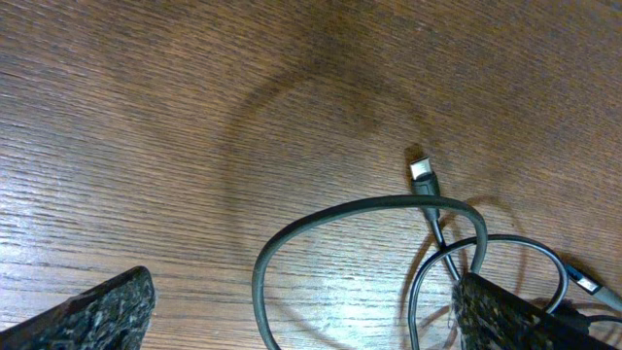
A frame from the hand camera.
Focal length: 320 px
In the left-right direction, the metallic plug at (421, 168) is displaced from the claw by 4.6 cm to the right.
The forward distance from the fingertips along the gripper's axis to the metallic plug at (421, 168) is 4.9 cm.
Relative to where the jaws point in the wrist view, the metallic plug at (421, 168) is 1.7 cm up.
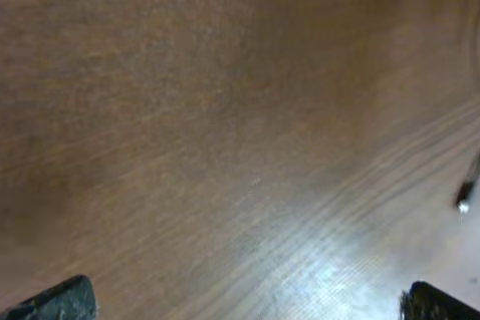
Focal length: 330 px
In the left-right direction, the trailing plug at (464, 201) is displaced from the claw by 17.5 cm to the right.
The forward distance from the fingertips along the gripper's axis to the trailing plug at (464, 201) is 16.7 cm.
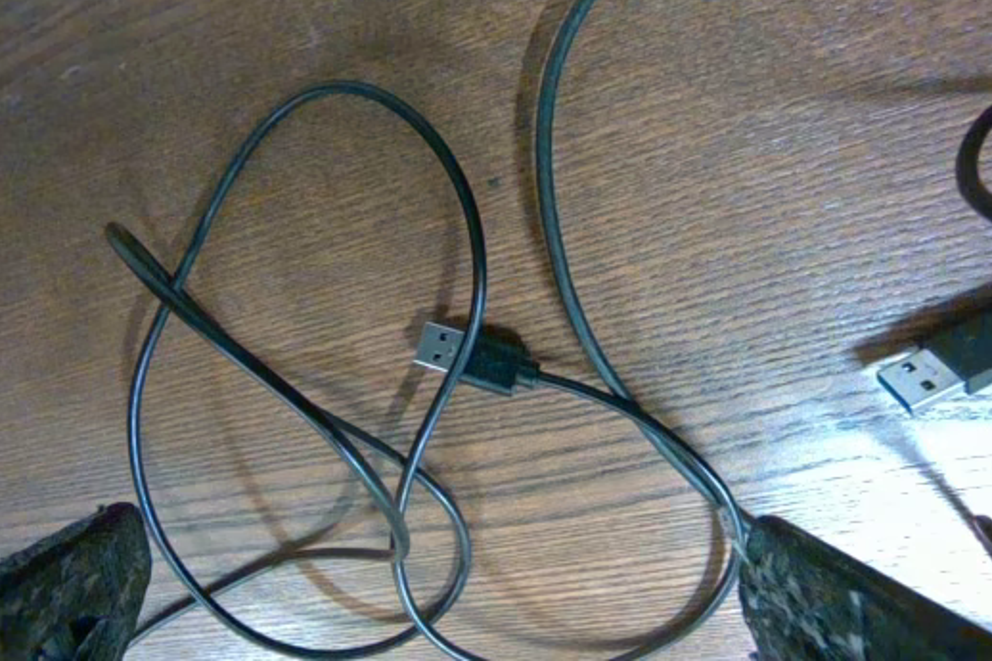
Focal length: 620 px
The forward distance from the fingertips along the gripper's axis to the USB plug at (452, 343) is 8.4 cm.
